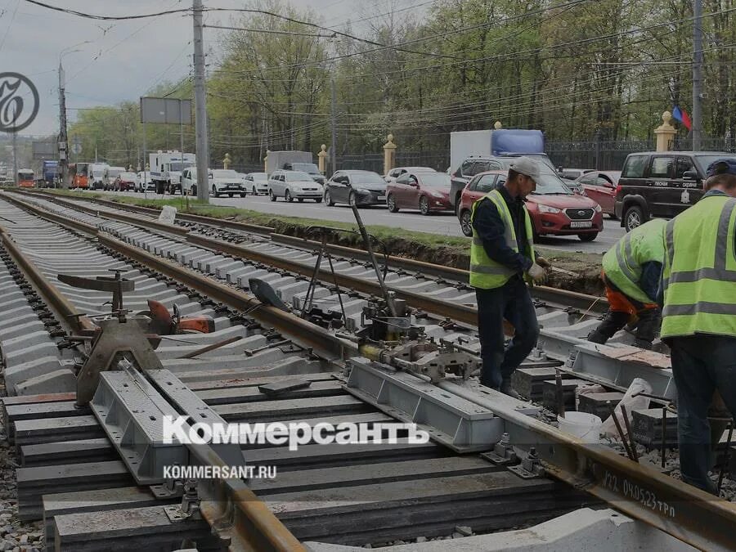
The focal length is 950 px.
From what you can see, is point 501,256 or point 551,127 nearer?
point 501,256

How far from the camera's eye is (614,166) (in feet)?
147

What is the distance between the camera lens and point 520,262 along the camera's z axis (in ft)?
20.5

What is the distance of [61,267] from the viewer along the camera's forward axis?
1487 centimetres

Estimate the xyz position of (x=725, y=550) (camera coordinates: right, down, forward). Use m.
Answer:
(1.45, 1.11, 3.79)

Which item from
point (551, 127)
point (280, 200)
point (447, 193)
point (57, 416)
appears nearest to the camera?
point (57, 416)

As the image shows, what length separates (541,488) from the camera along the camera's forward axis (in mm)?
4674

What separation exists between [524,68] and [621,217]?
49.2 m

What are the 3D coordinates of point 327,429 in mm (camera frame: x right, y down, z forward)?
(-237, 902, 5573)

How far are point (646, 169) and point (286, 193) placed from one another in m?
25.5

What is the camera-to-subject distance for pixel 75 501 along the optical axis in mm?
4409

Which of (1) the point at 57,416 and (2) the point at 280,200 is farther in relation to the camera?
(2) the point at 280,200

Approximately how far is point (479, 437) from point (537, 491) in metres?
0.58

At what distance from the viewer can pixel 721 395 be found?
467 centimetres

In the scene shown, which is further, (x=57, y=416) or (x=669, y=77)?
(x=669, y=77)

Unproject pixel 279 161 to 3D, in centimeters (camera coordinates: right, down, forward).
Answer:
(-640, -828, 6874)

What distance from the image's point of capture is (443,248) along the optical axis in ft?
52.5

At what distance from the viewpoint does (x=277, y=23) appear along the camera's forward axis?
7934cm

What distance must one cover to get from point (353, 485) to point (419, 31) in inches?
2844

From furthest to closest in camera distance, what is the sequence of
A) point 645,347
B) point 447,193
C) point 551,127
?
point 551,127 → point 447,193 → point 645,347

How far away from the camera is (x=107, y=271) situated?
14.4m

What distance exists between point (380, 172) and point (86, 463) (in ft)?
217

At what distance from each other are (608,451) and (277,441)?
72.4 inches
